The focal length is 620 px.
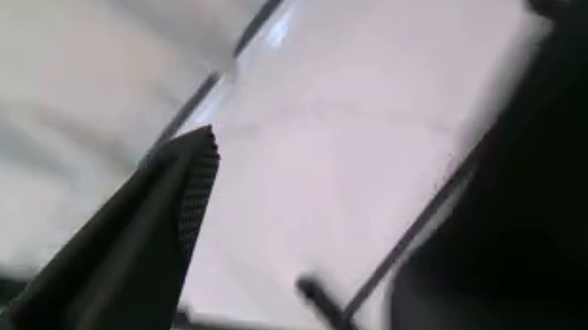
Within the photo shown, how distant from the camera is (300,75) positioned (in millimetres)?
1467

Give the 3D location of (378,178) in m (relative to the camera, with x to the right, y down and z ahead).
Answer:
(0.174, 0.028, 1.243)

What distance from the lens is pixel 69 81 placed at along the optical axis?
146.9cm

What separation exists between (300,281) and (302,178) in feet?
0.766

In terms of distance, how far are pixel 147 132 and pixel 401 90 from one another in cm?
68.3

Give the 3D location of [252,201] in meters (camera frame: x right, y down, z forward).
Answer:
(-0.086, 0.082, 1.425)

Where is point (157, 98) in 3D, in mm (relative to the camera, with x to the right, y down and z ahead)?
(-326, -164, 1594)

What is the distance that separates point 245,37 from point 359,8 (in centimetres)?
31.6

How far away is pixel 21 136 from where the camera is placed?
1460 millimetres

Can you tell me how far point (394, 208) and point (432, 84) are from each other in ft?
0.885

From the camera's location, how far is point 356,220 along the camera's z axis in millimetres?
1244

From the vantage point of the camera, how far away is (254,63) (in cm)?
156.9

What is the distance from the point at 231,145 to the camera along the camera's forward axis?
1523 mm

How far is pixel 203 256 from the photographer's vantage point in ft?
4.778

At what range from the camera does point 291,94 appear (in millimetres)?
1463

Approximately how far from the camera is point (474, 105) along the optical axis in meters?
1.172

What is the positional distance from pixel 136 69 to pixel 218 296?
0.567 m
